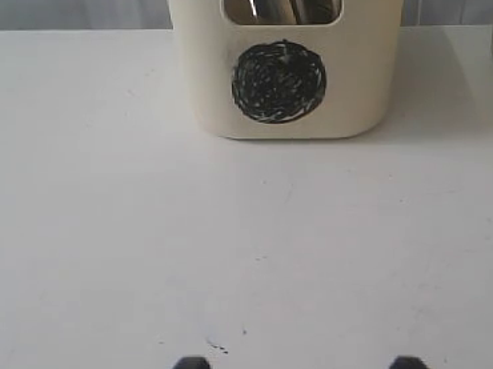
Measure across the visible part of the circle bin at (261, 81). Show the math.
True size ≈ 15.6 cm
Edges: (176, 38), (397, 38)
Apparent size = 397 - 176 = 221 px
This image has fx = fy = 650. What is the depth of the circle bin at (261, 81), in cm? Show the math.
Distance from the camera = focal length * true size / apparent size = 650 * 15.6 / 221 = 45.9 cm
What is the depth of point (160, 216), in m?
0.428
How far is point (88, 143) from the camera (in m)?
0.508
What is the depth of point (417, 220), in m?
0.418
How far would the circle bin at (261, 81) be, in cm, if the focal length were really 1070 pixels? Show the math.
Distance from the camera = focal length * true size / apparent size = 1070 * 15.6 / 221 = 75.5 cm
